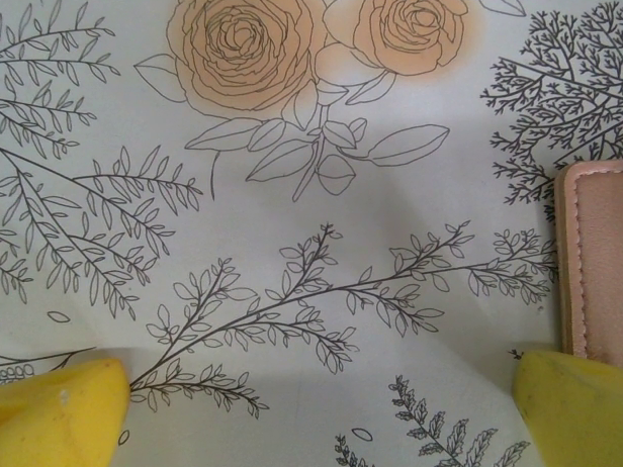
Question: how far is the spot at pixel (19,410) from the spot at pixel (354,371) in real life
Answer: 0.067m

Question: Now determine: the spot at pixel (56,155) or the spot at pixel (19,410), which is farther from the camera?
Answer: the spot at pixel (56,155)

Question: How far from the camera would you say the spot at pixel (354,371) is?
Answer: 0.094m

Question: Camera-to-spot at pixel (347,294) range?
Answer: 0.095m

